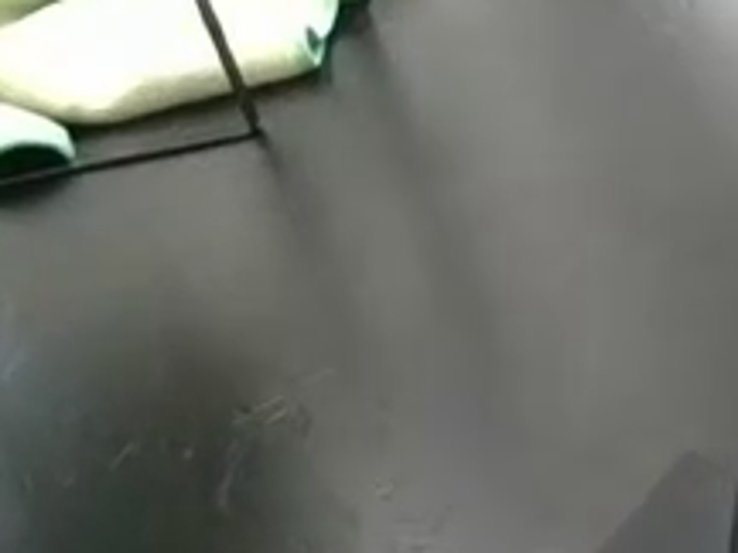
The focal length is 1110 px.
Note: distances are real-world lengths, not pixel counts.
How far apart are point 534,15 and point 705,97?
13.4cm

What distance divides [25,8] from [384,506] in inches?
17.17

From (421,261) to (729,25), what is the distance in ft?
0.583

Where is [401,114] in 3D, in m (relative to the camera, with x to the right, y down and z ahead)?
(0.015, -0.067, 0.474)

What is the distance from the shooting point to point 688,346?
29.2 centimetres

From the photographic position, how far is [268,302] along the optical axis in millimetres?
389

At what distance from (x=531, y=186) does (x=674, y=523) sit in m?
0.315

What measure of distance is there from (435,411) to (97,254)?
0.644 ft

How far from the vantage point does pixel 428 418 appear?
12.18 inches

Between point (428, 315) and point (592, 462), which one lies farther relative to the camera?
point (428, 315)

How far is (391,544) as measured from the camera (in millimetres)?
275

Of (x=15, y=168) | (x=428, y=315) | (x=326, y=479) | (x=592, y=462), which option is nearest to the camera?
(x=592, y=462)

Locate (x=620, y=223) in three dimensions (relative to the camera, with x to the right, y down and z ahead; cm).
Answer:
(8.1, -1.7, 35.3)

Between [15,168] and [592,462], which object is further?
[15,168]

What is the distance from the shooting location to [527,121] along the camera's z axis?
1.425 feet

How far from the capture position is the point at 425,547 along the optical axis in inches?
10.58

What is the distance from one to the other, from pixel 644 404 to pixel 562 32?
10.06 inches

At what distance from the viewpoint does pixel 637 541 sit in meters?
0.080

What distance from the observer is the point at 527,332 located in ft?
1.061

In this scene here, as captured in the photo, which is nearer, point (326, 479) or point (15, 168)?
point (326, 479)

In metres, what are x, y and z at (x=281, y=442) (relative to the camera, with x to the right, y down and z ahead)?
(-0.023, 0.047, 0.325)

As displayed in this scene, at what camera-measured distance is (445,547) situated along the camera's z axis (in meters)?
0.266

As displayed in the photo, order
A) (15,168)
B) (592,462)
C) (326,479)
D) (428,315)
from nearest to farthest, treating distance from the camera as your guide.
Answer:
1. (592,462)
2. (326,479)
3. (428,315)
4. (15,168)
